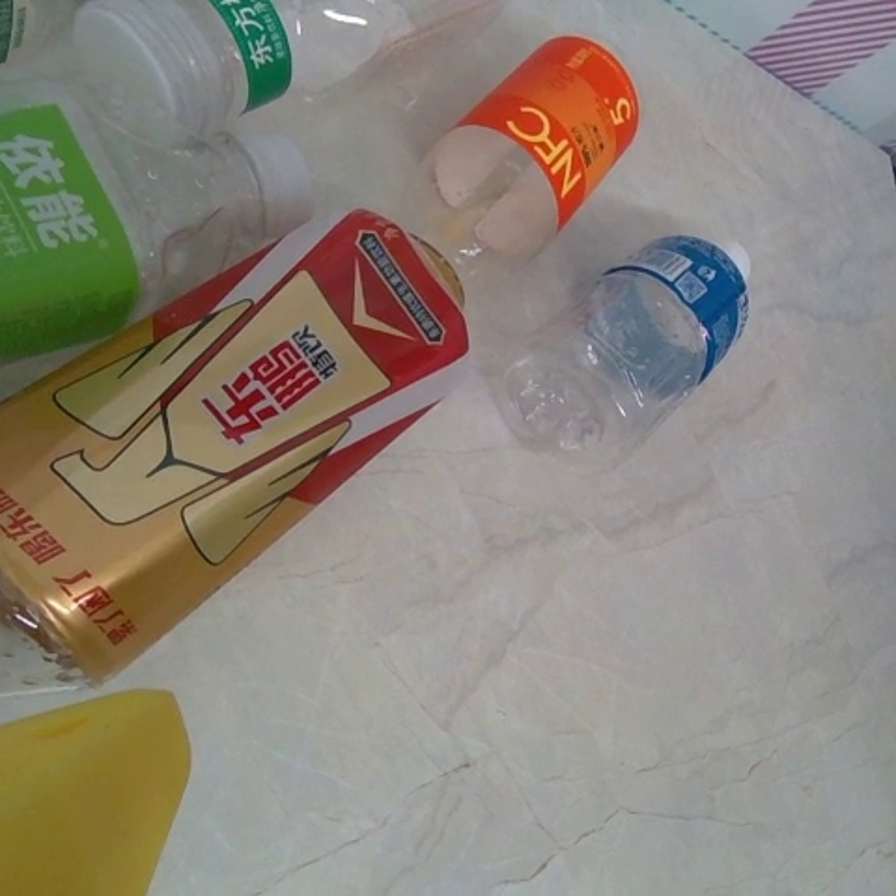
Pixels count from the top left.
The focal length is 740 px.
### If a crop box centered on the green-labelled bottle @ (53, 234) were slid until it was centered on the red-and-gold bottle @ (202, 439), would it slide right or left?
right

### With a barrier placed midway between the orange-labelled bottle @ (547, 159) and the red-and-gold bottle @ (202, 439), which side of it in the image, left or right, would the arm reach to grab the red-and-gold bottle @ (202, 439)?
left

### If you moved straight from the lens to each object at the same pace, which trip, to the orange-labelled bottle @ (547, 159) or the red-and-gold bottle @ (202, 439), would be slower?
the orange-labelled bottle

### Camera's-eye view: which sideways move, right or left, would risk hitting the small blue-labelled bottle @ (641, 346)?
right

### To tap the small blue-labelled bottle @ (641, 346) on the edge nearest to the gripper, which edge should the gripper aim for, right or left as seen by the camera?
left

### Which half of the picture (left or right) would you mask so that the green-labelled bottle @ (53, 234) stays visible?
right

